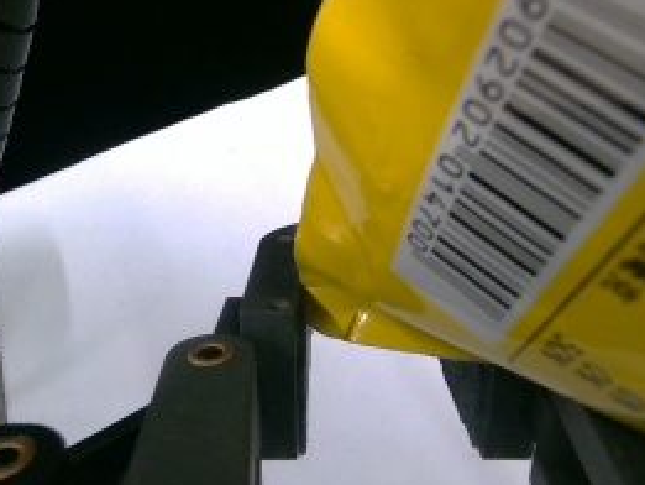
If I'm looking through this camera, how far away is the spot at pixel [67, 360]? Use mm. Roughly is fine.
267 millimeters
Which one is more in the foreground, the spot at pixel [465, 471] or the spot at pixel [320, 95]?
The spot at pixel [320, 95]
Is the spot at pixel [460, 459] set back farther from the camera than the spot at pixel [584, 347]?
Yes
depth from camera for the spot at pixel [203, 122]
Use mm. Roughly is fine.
395 millimeters
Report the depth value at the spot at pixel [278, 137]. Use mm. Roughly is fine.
369 millimeters
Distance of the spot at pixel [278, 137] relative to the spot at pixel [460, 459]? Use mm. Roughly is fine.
241 millimeters
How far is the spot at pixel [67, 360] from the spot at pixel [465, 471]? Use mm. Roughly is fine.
193 millimeters
